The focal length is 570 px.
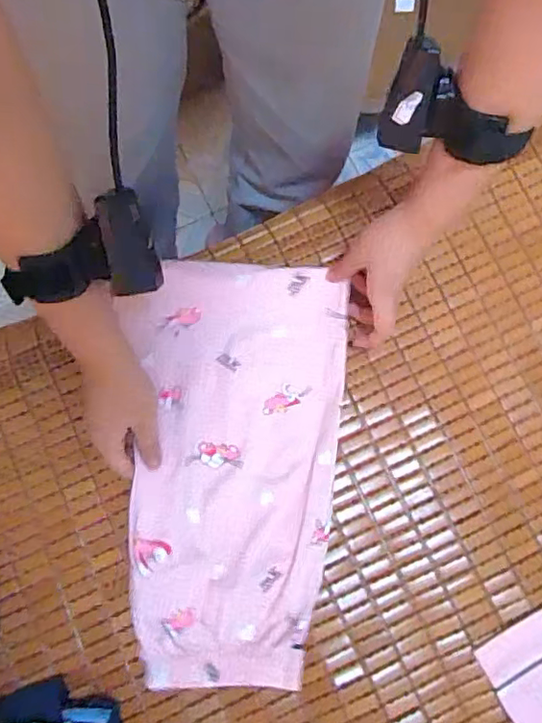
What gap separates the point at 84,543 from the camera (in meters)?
0.531

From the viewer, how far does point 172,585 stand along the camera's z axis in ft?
1.585

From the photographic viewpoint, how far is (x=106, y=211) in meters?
0.379

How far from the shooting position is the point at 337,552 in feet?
1.754

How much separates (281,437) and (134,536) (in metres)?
0.156

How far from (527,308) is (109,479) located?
17.45 inches

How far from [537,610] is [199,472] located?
33.3 centimetres

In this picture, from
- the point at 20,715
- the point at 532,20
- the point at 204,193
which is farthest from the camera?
the point at 204,193

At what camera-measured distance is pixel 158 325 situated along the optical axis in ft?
1.796

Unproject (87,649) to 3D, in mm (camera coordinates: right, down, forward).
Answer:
(-165, 260, 511)

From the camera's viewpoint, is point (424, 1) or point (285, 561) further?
point (285, 561)

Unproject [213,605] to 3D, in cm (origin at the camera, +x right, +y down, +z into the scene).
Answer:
(-4.9, 20.9, 48.6)

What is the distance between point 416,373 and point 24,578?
420mm

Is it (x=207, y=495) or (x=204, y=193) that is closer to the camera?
(x=207, y=495)

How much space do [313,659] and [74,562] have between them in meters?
0.237

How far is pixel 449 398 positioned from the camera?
0.552 m

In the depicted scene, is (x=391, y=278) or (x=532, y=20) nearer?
(x=532, y=20)

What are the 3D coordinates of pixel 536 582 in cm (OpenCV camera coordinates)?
(24.5, 20.3, 52.2)

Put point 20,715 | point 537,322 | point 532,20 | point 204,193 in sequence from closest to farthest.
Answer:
point 532,20, point 20,715, point 537,322, point 204,193

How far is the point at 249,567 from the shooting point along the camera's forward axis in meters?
0.496

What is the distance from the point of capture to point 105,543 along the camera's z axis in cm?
52.9

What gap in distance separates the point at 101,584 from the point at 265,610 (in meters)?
0.156

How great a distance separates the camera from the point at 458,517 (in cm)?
52.9
